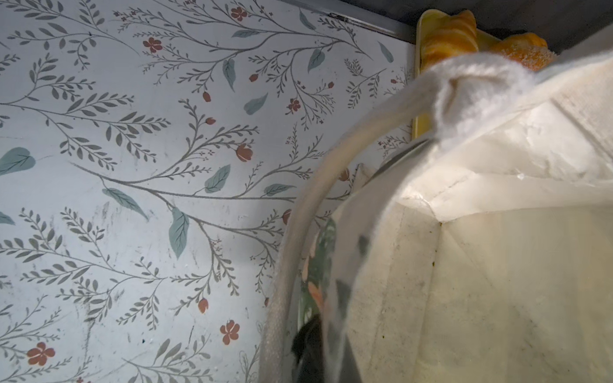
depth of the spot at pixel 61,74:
25.9cm
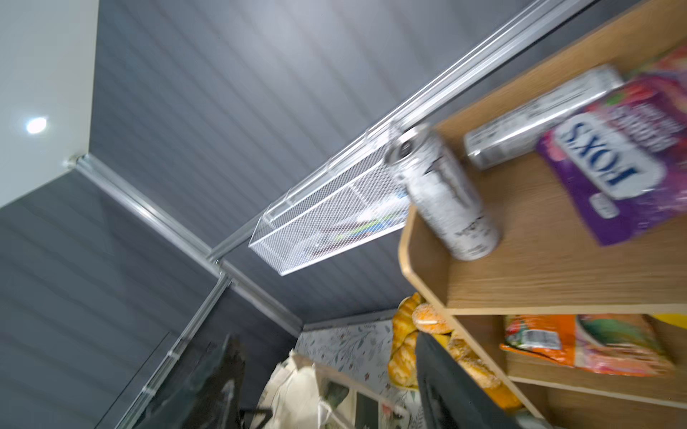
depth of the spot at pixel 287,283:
88.2cm
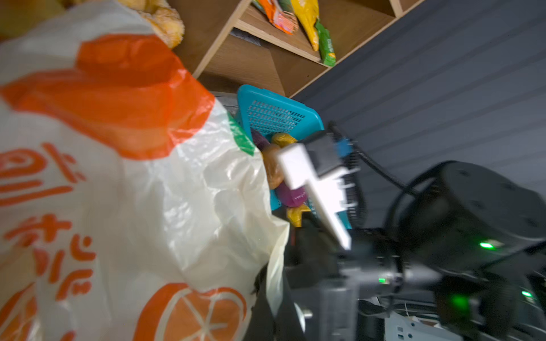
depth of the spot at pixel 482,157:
42.6cm
